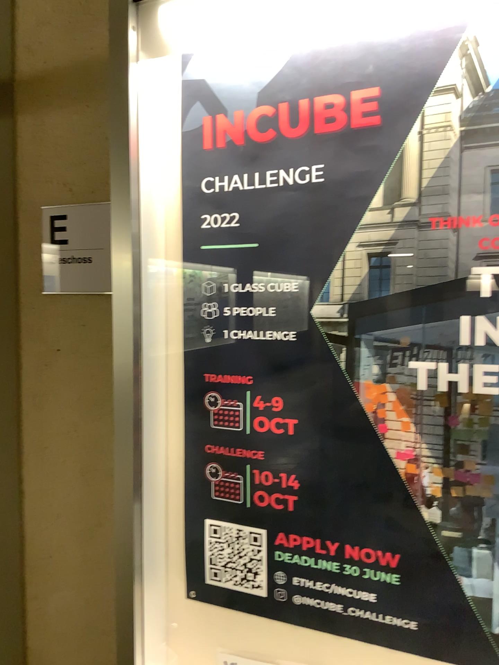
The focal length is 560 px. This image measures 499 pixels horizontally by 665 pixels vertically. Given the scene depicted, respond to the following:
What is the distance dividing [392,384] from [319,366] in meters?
0.14

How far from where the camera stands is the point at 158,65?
115 centimetres

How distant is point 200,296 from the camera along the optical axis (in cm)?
116

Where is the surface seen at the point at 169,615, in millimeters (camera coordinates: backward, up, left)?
(-1233, -645, 177)

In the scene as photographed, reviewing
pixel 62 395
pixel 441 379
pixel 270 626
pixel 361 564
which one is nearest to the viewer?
pixel 441 379

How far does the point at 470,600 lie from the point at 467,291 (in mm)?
538

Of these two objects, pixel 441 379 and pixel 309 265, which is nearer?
pixel 441 379

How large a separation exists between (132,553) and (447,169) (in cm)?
95

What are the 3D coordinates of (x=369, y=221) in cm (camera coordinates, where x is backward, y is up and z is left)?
(-100, 19, -22)

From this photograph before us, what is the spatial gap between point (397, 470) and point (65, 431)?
0.81m

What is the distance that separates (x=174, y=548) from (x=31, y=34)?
1.27m

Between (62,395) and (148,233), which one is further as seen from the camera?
(62,395)

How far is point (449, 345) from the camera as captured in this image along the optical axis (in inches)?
37.9

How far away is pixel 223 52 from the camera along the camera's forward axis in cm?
107

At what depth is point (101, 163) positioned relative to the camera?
4.18ft

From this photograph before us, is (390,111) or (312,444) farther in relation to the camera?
(312,444)

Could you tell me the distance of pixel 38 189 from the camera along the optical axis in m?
1.38

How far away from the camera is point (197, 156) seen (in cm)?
115

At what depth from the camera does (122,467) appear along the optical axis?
112cm

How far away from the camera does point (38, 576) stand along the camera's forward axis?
4.69 ft

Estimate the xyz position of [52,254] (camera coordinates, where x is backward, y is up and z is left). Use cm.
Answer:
(-136, 17, 48)

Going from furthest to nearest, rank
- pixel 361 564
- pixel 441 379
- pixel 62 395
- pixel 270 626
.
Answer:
pixel 62 395
pixel 270 626
pixel 361 564
pixel 441 379

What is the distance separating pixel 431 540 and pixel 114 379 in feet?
2.16
